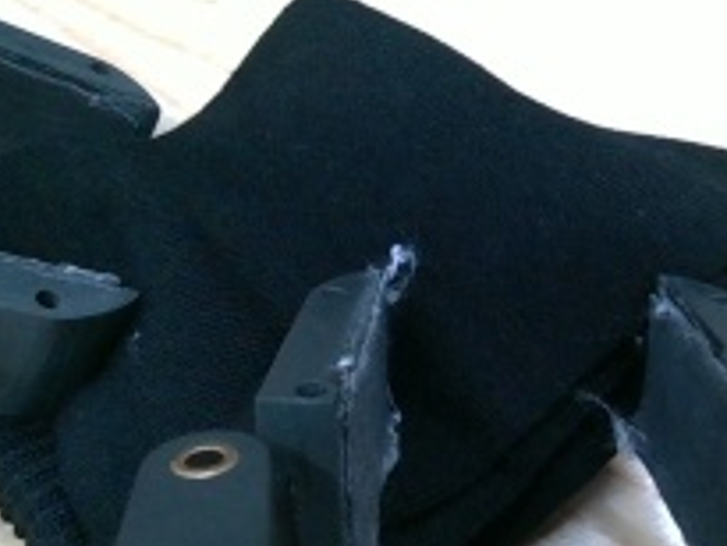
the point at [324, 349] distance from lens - 79 millimeters
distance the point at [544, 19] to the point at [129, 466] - 127 millimeters
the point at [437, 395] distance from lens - 96 millimeters
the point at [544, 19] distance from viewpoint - 168 millimeters
